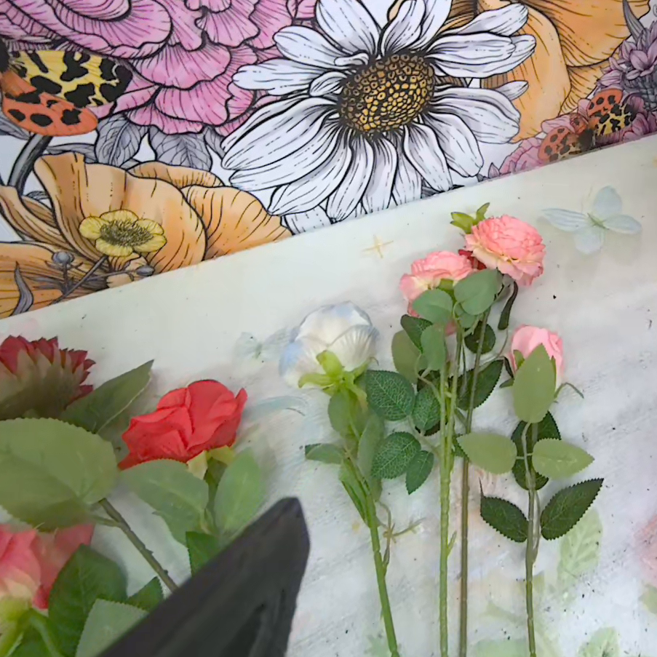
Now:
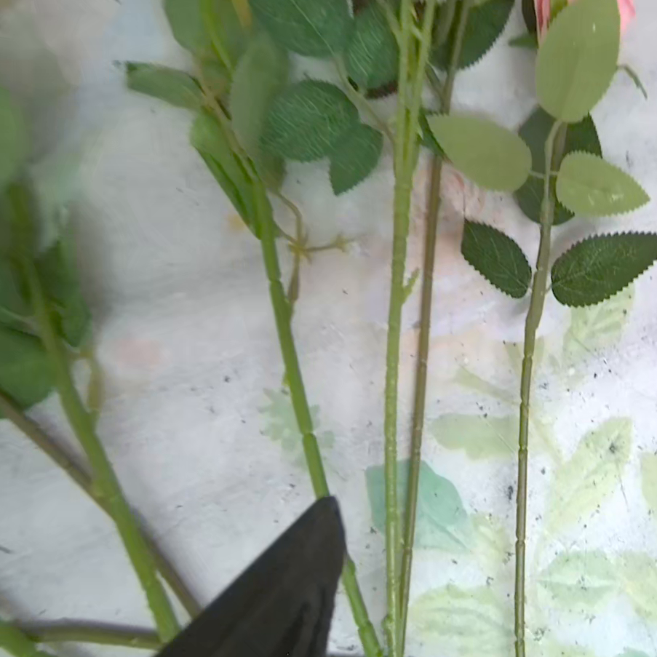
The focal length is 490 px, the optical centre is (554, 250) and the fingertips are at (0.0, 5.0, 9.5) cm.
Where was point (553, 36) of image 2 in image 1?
[519, 379]
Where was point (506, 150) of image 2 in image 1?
[501, 447]
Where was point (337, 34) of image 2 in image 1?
[409, 405]
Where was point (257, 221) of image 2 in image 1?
[369, 517]
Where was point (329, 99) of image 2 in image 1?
[405, 440]
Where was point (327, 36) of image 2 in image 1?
[404, 407]
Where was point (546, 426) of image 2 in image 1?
[552, 642]
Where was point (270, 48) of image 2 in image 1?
[376, 421]
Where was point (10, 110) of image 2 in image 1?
[258, 482]
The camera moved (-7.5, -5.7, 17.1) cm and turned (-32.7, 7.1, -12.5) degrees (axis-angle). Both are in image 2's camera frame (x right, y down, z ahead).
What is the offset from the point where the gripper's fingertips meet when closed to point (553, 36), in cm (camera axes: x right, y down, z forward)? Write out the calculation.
Match in image 1: (519, 379)
Lens distortion: small
With the camera's turn undone = (519, 379) rotated by (32.7, -7.1, 12.5) degrees = (458, 74)
Disparity in x = 458 - 553 = -95 px
Pixels from centre = 458 - 554 = -96 px
Depth = (focal length * move right - pixels from centre * move ahead) / disparity = (490 * (-7.5) - (-96) * 17.1) / (-95) = (-3675 - (-1641.6)) / (-95) = -2033.4 / (-95) = 21.4 cm
Right of the camera: about 0.0 cm
Down from the camera: about -8.8 cm
From the fingertips = (right, down, depth) - fingertips = (0.0, -8.8, 21.4) - (0.0, 5.0, 9.5) = (0.0, -13.8, 11.9) cm
Would closing now pinch that exact spot? no
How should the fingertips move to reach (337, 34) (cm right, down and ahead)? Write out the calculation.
Match in image 1: (409, 405)
Lens distortion: small, but non-square pixels can throw off triangulation
Estimated depth: about 21.7 cm
Right of the camera: about -9.6 cm
Down from the camera: about -8.9 cm
From the fingertips = (right, down, depth) - fingertips = (-9.6, -8.9, 21.7) - (0.0, 5.0, 9.5) = (-9.6, -13.9, 12.2) cm
Would closing now pinch that exact spot? no
